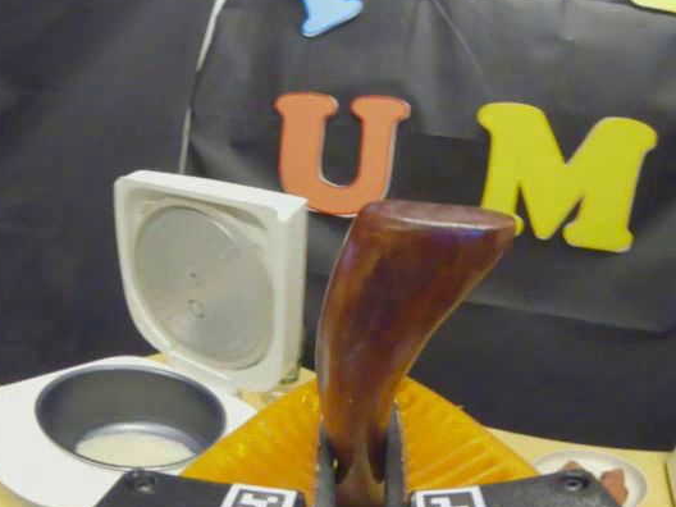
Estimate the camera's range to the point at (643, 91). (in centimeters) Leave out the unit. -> 61.1
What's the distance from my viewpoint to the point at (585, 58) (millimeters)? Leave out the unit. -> 655
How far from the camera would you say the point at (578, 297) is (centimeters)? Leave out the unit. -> 73.4
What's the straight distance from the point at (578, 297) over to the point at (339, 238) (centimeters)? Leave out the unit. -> 52.7
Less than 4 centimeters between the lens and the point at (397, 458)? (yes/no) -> no
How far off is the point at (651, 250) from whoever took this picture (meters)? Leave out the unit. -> 0.653
